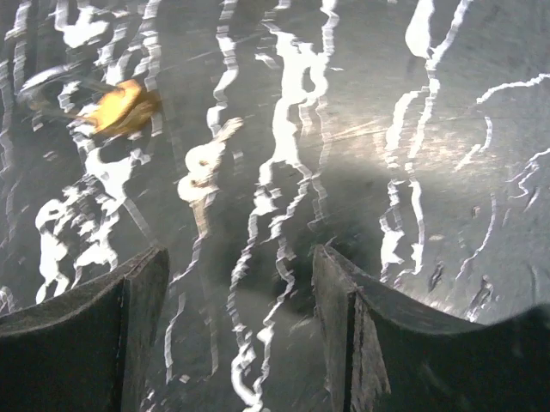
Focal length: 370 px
sensor-to-spot at pixel [106, 205] distance (cm) = 21.1
farther item, the spot at pixel [544, 87] vs the spot at pixel [48, 251] = spot at pixel [48, 251]
depth to the spot at pixel [278, 209] (cm) = 19.0
farther from camera (the spot at pixel [415, 155] vs the spot at pixel [97, 257]) = spot at pixel [97, 257]
the spot at pixel [237, 316] distance from lens (cm) = 19.9
straight-line distance the spot at pixel [97, 257] to the spot at pixel [106, 205] (cm) = 3.2
the spot at pixel [415, 155] to the spot at pixel [237, 316] dist (cm) = 12.1
